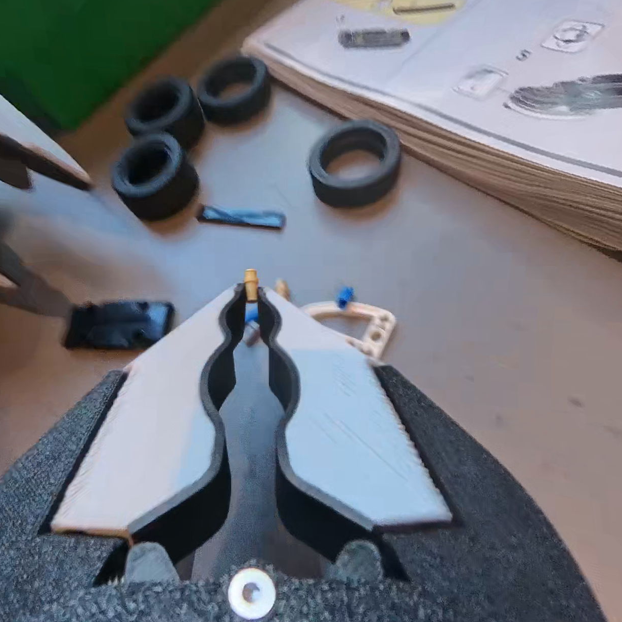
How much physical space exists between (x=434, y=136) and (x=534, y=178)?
0.153 ft

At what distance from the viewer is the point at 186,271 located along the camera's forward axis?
0.664 feet

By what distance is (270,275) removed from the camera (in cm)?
19.3

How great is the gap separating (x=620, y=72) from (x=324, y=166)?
0.376 ft

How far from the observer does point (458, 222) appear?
0.190 meters

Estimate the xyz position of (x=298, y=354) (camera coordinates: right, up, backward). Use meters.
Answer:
(-0.005, -0.011, -0.102)

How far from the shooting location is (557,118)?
0.173 meters

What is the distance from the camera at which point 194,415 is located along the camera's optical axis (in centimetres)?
8.0

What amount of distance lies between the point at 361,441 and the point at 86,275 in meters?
0.196

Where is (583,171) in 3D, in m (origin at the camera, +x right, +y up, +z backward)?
(0.091, 0.047, -0.159)

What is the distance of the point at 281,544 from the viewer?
14.2cm

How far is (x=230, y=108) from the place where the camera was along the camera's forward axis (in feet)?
0.759

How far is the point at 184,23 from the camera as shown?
287 mm

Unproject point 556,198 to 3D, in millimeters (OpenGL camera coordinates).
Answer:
(88, 41, -170)

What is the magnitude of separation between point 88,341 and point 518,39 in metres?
0.238

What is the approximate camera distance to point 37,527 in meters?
0.055

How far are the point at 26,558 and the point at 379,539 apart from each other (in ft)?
0.172
